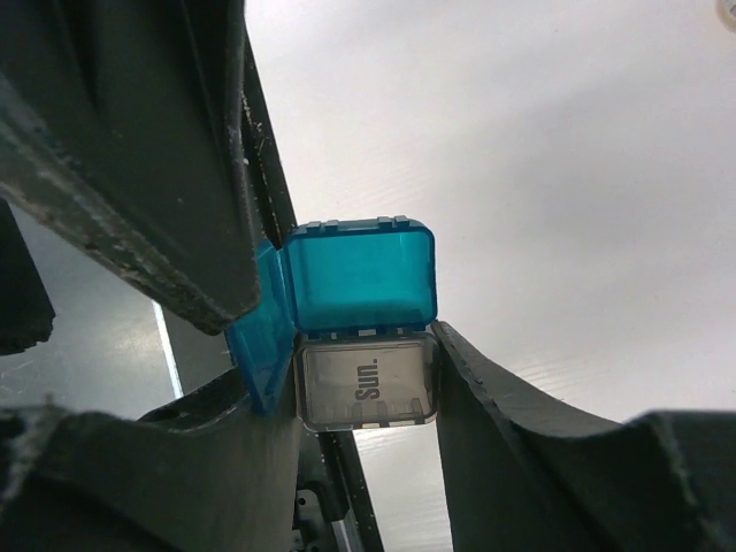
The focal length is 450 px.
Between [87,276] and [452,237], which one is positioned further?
[87,276]

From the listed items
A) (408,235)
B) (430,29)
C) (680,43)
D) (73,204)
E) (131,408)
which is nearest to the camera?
(73,204)

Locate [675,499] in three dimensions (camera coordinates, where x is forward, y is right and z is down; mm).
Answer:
(33, 22, 16)

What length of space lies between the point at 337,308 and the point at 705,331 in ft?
0.961

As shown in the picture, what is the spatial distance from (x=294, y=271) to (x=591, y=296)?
0.265 metres

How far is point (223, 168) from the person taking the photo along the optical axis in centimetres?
7.0

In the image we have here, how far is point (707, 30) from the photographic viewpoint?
294 millimetres

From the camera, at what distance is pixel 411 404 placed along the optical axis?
3.18 inches

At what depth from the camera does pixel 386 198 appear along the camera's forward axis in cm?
35.5

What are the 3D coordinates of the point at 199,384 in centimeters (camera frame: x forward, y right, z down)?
(40.2, -15.6, 9.5)

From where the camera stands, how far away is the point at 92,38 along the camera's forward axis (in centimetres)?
4.9

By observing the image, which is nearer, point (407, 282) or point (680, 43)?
point (407, 282)

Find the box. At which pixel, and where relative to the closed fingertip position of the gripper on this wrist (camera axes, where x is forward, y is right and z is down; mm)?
(362, 277), offset (-34, -1, -17)

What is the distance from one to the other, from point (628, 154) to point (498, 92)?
101 mm

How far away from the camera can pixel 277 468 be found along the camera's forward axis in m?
0.032

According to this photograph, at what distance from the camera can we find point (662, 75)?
301mm

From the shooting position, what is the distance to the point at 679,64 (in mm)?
298

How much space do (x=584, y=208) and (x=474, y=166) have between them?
84 mm
